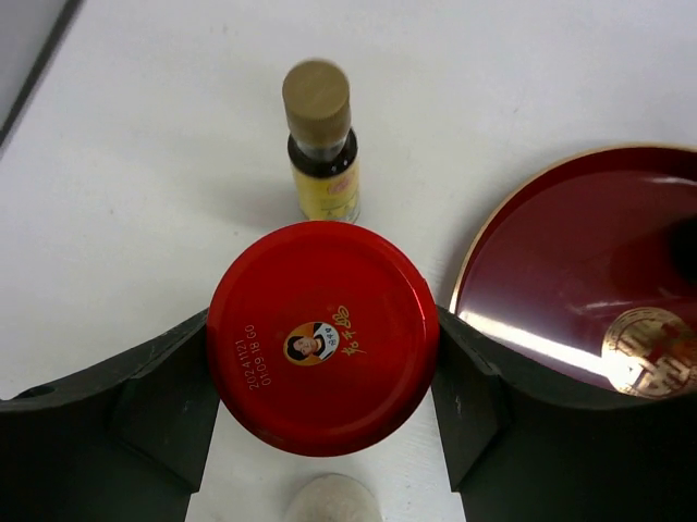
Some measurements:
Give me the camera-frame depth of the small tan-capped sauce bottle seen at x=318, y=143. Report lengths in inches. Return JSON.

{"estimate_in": 7.5}

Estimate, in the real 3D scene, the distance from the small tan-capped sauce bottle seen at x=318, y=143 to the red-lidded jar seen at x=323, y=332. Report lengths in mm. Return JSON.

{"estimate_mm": 103}

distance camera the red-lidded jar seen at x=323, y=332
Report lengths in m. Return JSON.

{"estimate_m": 0.118}

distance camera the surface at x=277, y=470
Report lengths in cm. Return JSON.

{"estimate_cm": 28.5}

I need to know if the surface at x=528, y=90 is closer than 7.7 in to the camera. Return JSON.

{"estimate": false}

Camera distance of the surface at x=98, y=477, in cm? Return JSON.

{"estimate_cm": 7.0}

